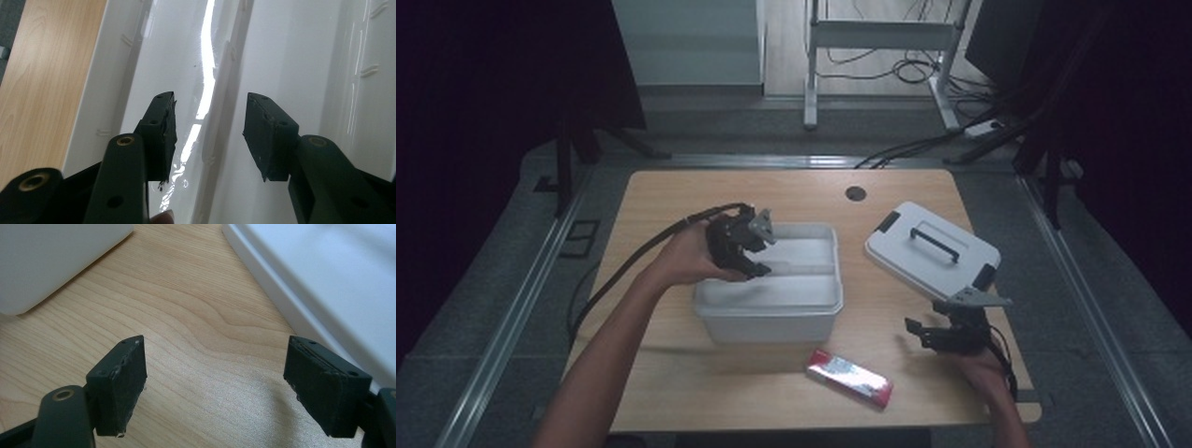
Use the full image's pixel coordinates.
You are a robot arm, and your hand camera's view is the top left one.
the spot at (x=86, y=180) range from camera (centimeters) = 7.0
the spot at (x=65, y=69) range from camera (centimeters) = 31.0
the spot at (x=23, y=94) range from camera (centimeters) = 32.1
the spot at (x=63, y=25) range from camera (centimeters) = 32.1
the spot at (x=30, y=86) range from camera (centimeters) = 32.0
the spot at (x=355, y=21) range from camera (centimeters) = 12.6
